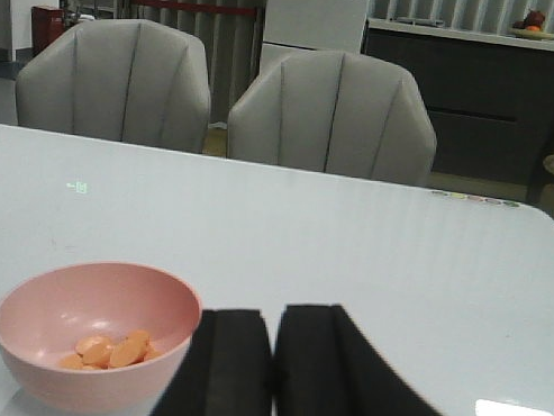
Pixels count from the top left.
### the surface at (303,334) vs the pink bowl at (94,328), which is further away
The pink bowl at (94,328).

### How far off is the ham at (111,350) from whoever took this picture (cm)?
39.6 centimetres.

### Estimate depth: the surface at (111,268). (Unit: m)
0.427 metres.

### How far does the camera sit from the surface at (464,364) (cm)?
47.0 centimetres.

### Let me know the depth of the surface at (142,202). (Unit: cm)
70.4 centimetres.

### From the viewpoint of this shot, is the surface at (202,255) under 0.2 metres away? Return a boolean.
False

